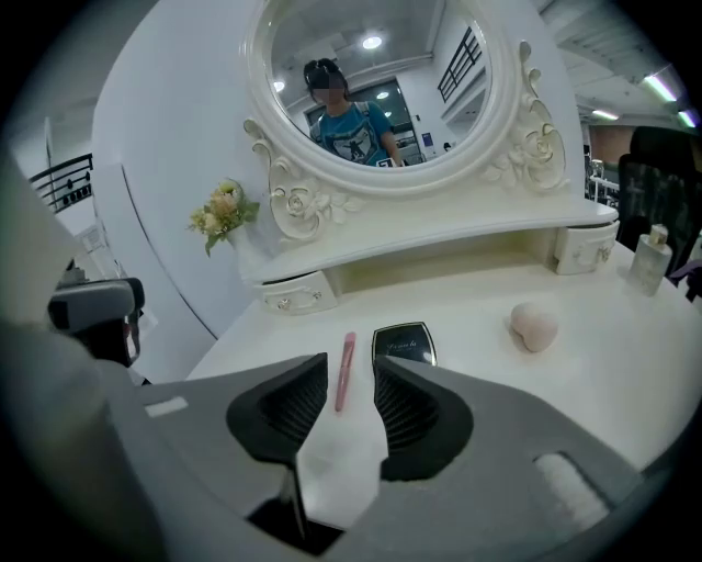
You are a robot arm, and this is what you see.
Operator: I want to know how far point (x=269, y=318) is from the camera. Reply in plain English.
Robot: Point (x=269, y=318) sits 13.3 inches from the camera.
Operator: What's the distance from my viewpoint to point (x=459, y=281)? Reply in plain English.
Robot: Point (x=459, y=281) has a depth from the camera of 9.6 inches.
Operator: Calculate the distance from point (x=374, y=428) to point (x=394, y=240). Reply in plain English.
Robot: Point (x=374, y=428) and point (x=394, y=240) are 8.9 inches apart.
